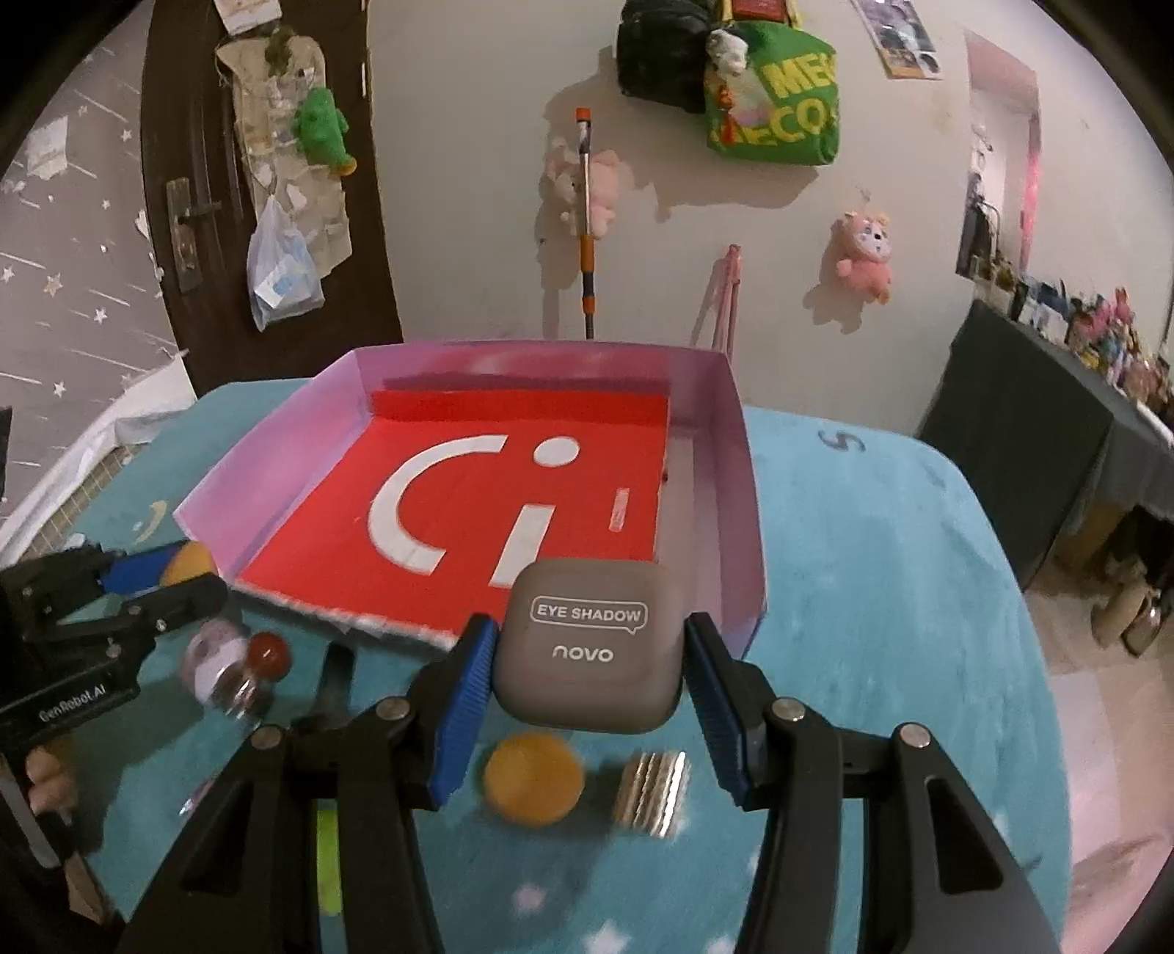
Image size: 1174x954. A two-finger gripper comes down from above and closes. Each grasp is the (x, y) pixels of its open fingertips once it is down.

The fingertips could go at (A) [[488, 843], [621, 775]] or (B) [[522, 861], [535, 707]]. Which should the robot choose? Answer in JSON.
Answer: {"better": "B", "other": "slips"}

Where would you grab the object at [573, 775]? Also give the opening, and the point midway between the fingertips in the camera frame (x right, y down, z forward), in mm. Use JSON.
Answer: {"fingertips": [[472, 815], [600, 747]], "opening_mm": 60, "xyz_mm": [-20, 108, 153]}

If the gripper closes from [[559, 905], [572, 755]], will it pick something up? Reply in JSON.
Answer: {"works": false, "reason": "misses"}

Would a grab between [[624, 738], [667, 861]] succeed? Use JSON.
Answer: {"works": true}

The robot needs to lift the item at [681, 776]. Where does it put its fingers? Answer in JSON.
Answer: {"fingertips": [[620, 870], [667, 724]]}

